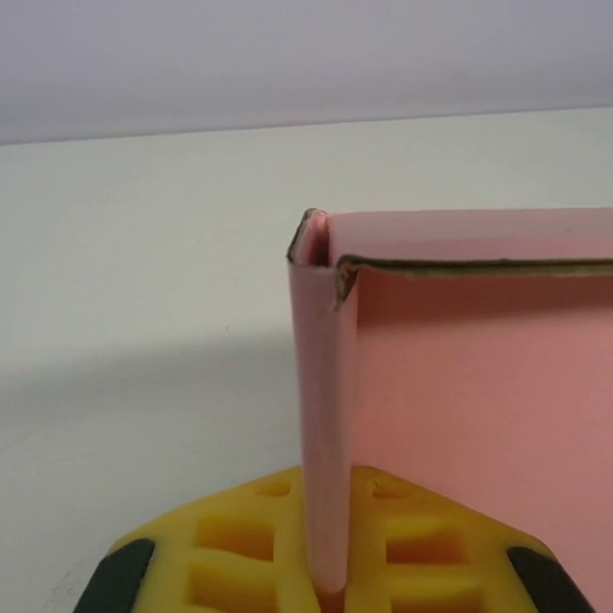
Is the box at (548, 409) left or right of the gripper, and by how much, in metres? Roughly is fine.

right 0.05

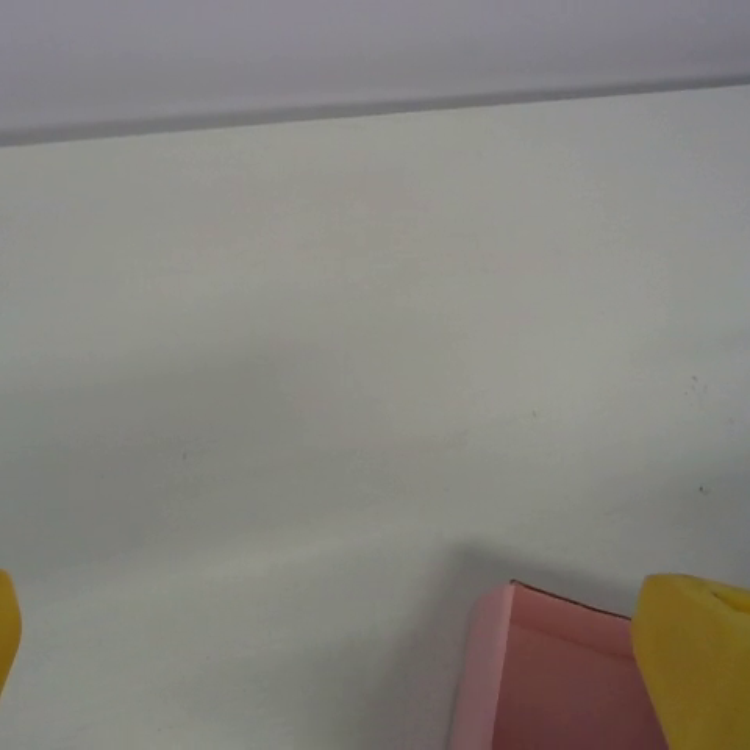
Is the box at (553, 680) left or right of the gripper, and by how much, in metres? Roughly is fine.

right 0.10

